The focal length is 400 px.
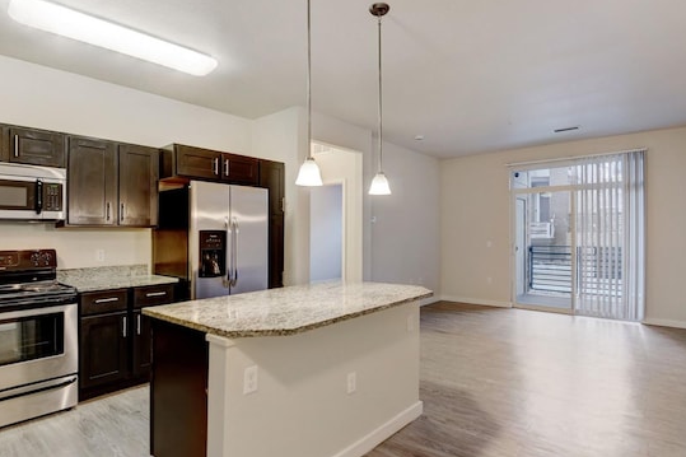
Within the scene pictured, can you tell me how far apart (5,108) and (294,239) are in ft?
9.18

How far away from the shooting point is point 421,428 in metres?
2.75

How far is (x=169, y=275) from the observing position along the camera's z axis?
3.88 m

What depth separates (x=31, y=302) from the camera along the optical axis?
9.38ft

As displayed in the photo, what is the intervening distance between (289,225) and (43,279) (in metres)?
2.35

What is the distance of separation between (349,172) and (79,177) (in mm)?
3417

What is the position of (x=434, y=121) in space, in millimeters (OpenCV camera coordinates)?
(1209, -1401, 5374)

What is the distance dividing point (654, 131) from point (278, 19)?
5.77 meters

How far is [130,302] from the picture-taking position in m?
3.40

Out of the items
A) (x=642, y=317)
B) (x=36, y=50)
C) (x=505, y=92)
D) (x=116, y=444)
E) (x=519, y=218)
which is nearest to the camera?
(x=116, y=444)

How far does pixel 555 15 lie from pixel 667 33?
1.00 metres

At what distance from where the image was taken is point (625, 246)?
5.95m

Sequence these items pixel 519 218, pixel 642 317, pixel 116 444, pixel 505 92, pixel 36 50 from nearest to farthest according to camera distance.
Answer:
pixel 116 444
pixel 36 50
pixel 505 92
pixel 642 317
pixel 519 218

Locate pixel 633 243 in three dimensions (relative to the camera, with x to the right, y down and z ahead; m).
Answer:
(4.25, 0.23, 5.90)

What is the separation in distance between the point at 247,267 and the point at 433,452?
96.4 inches

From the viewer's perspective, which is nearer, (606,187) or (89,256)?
(89,256)

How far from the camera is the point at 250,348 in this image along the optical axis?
181 cm

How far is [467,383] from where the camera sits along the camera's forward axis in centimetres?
356

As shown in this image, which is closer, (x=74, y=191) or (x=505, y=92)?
(x=74, y=191)

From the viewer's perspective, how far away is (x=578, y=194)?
253 inches

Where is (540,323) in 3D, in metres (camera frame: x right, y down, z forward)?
(2.87, 1.39, 5.81)

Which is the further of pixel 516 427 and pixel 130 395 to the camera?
pixel 130 395

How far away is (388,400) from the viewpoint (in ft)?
8.76
